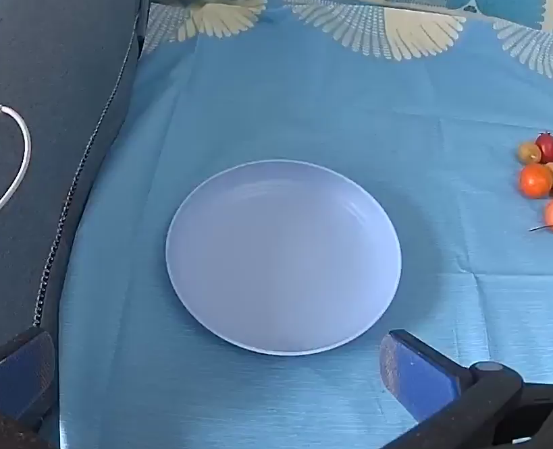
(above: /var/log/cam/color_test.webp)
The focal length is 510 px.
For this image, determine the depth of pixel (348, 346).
~15.6 inches

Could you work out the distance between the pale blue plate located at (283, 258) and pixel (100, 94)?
~10.2 inches

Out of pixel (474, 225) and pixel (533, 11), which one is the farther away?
pixel (533, 11)

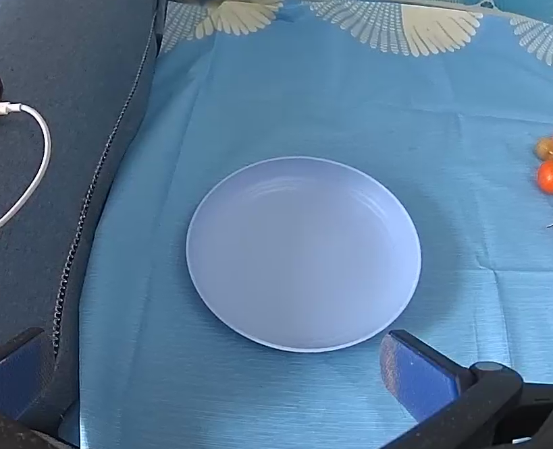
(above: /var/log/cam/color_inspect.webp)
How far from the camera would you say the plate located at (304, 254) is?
~17.2 inches

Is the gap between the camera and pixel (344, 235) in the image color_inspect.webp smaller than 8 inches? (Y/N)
N

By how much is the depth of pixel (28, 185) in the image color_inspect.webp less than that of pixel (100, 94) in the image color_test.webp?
7.0 inches

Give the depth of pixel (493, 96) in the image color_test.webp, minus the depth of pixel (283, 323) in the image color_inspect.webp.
8.2 inches

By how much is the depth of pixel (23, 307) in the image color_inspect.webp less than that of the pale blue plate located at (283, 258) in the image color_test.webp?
4.9 inches

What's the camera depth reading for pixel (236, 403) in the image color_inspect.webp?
~14.2 inches

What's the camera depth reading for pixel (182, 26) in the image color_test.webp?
~25.5 inches

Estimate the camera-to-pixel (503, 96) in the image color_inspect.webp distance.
~23.2 inches

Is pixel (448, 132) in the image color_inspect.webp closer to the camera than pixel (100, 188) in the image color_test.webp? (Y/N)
N

